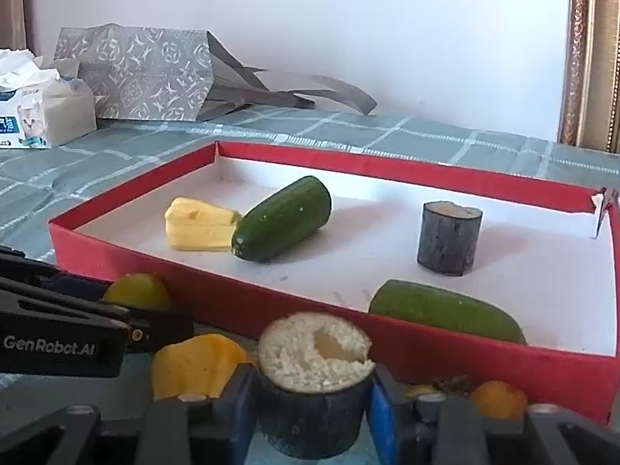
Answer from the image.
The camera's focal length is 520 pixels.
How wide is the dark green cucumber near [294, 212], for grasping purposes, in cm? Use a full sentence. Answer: The span of the dark green cucumber near [294, 212] from edge to edge is 3.3 centimeters.
